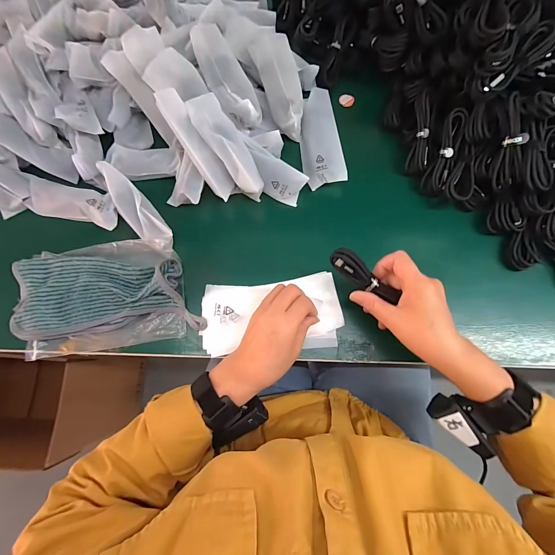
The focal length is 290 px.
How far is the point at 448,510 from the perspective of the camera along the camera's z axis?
19.1cm

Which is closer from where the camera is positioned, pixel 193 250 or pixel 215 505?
pixel 215 505

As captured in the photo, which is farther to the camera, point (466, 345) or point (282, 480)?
point (466, 345)

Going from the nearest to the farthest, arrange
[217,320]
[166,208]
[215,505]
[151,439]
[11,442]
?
1. [215,505]
2. [151,439]
3. [217,320]
4. [166,208]
5. [11,442]

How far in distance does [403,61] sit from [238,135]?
0.268 metres

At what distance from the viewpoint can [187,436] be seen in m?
0.285

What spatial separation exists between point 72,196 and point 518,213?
60.0 centimetres

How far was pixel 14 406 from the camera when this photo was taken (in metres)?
1.004

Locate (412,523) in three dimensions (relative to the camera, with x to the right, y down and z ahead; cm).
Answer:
(8.9, 16.2, 18.8)

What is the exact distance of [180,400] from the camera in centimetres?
30.4

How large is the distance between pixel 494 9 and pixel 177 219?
0.480 metres

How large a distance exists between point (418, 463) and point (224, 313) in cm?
25.6

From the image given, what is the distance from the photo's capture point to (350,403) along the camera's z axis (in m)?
0.405

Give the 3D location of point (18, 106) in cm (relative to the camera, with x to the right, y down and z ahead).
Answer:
(-35.6, -23.5, 39.3)

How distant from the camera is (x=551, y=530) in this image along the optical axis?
240mm

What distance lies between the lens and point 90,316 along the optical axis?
0.387 m

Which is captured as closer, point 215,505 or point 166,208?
point 215,505

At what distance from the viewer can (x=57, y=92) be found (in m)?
0.421

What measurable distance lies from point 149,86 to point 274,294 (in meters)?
0.334

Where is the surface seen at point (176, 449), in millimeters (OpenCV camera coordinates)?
(-99, 168, 280)

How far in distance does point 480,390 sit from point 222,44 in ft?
1.744

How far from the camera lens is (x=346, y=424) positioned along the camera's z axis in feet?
1.181

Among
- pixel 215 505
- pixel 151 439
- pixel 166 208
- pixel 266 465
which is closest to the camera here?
pixel 215 505
